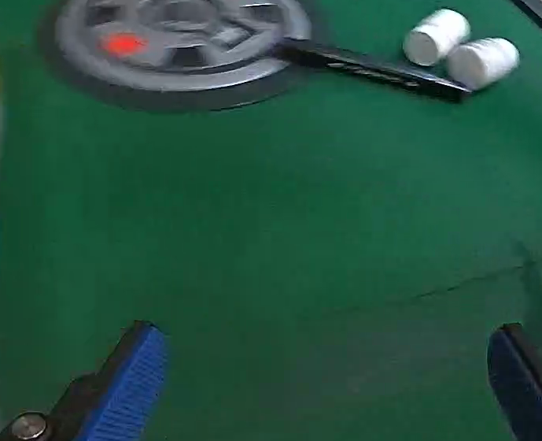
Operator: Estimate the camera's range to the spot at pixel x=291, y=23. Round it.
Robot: Roughly 37 cm.
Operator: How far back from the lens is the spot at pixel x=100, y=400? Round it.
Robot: 8 cm or so.
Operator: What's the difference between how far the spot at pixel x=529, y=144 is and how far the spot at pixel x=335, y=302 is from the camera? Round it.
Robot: Roughly 10 cm farther from the camera.
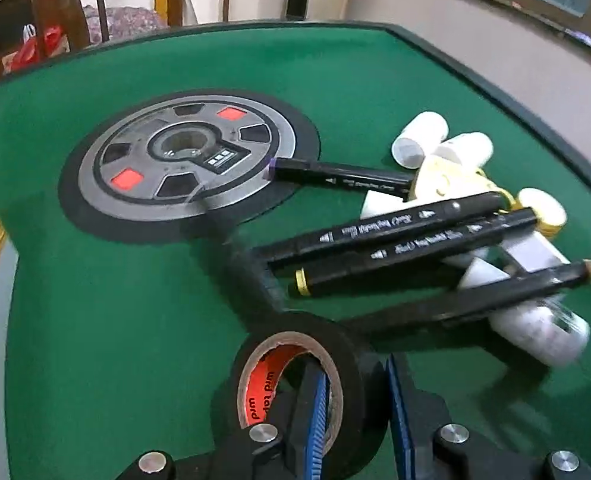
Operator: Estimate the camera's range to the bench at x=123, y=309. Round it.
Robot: Roughly 19 cm.
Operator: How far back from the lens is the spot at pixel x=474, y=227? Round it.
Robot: 19 cm or so.
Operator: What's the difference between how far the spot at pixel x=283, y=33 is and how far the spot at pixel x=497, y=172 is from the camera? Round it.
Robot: Roughly 27 cm farther from the camera.
